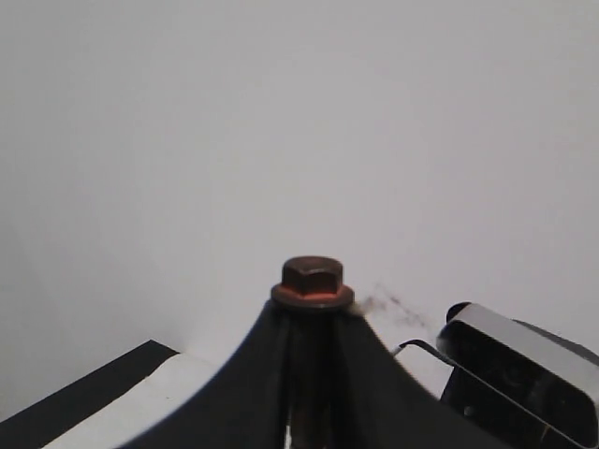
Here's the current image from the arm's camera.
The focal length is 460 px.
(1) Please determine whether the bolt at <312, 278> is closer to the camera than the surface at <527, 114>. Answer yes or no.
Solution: Yes.
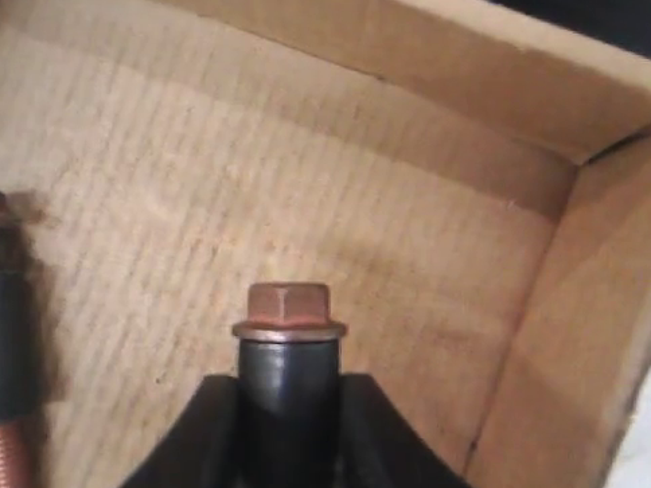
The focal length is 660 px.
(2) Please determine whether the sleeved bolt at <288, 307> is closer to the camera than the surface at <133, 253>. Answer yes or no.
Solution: Yes.
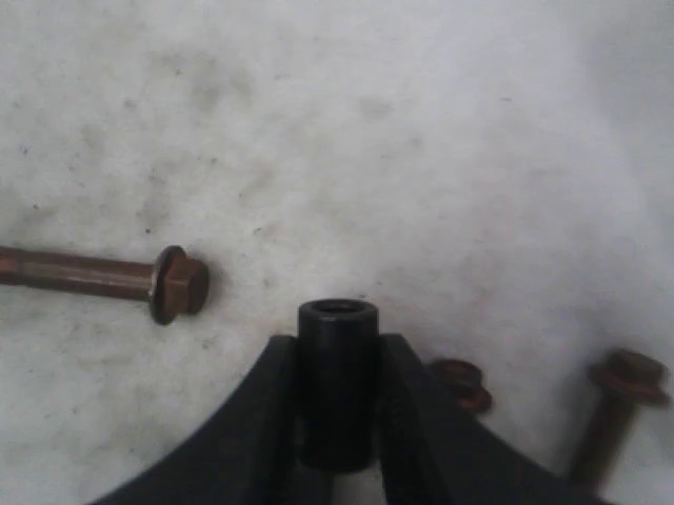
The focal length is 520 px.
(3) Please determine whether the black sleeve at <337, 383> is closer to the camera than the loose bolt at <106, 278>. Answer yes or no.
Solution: Yes.
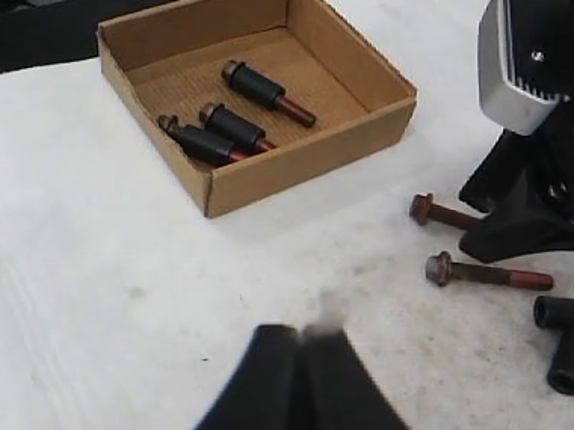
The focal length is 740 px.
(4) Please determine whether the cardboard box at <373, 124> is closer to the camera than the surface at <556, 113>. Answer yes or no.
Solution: No.
